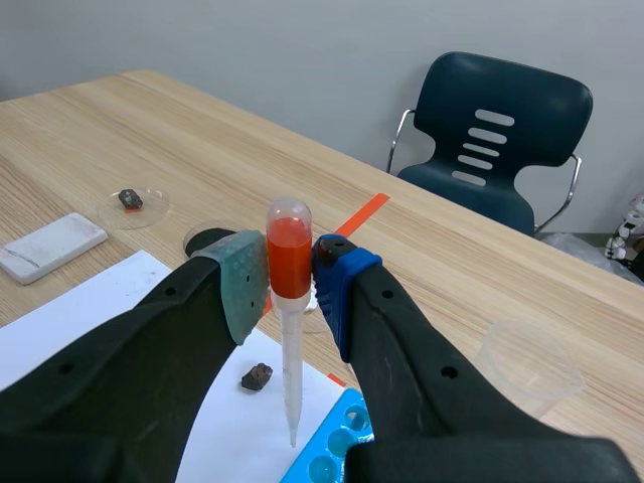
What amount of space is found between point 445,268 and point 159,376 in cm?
49.3

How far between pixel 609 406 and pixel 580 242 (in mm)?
1501

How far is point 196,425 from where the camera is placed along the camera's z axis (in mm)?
341

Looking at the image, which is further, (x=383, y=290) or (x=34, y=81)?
(x=34, y=81)

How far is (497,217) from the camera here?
1159 millimetres

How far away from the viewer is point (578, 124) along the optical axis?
1023 mm

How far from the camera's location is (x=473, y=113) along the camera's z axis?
1124mm

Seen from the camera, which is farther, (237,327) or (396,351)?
(237,327)

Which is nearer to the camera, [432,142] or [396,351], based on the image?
[396,351]

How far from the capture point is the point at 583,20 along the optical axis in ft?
3.48

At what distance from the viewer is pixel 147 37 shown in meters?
1.05

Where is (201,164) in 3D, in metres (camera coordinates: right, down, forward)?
(-0.206, -0.122, 0.641)

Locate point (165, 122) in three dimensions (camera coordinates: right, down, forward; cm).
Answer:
(-30.2, -21.9, 72.9)

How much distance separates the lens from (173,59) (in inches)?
43.27

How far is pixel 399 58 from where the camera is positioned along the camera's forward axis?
3.710 ft

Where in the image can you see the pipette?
(290, 343)

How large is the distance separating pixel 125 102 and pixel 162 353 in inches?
32.86

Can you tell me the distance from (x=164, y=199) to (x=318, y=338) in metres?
0.31
